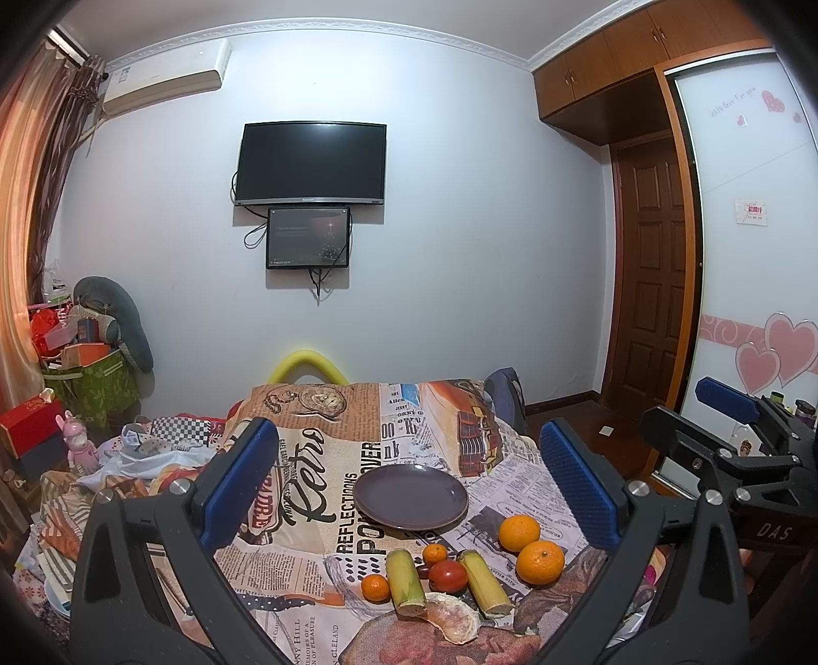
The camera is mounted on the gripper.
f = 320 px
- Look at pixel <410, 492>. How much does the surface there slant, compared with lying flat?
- 0 degrees
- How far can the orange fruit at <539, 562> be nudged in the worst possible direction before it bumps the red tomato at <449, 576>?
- 74mm
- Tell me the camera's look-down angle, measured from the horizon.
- 11 degrees
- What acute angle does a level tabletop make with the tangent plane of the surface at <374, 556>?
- 0 degrees
